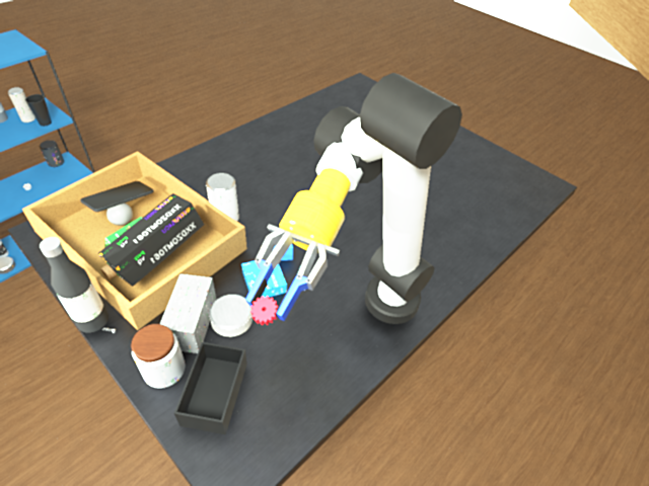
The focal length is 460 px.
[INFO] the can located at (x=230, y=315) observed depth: 92.0cm
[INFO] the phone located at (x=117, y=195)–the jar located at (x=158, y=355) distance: 49.3cm
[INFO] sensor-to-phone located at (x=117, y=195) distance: 109.4cm
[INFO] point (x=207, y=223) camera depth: 112.8cm
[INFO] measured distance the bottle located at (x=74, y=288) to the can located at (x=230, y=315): 28.5cm
